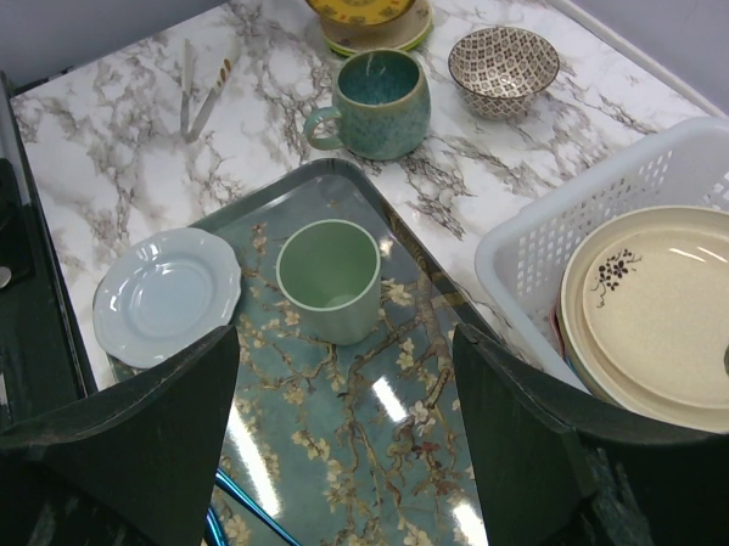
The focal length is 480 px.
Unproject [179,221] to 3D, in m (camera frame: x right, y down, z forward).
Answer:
(-0.206, -0.057, 0.531)

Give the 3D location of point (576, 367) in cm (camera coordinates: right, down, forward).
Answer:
(15.8, 7.1, 35.6)

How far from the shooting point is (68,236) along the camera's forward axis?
537 millimetres

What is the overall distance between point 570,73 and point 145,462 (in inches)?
25.27

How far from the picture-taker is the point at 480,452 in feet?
0.373

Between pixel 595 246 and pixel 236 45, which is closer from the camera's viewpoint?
pixel 595 246

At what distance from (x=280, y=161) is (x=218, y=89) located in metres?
0.162

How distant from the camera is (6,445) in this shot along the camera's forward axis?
6.0 cm

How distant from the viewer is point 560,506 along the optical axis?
6.7 centimetres

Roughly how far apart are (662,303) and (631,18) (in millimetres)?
415

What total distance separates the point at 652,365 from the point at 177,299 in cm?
41.6

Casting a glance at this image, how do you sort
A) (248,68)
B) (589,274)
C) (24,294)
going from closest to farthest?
(589,274), (24,294), (248,68)

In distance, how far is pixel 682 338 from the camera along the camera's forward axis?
36.1 cm

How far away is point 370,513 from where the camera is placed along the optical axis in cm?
36.7

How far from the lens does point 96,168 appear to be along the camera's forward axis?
1.922 feet

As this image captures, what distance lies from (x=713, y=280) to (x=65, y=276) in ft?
2.027

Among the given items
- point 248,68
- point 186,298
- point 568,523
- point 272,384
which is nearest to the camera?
point 568,523

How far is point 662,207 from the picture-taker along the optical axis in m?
0.400

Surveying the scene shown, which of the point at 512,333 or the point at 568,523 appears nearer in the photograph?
the point at 568,523

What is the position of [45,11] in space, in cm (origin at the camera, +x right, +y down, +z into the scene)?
(-44.8, -36.8, 66.4)

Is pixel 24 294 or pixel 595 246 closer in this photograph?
pixel 595 246

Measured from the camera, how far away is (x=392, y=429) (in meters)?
0.395

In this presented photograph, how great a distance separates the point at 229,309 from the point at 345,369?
0.121 metres
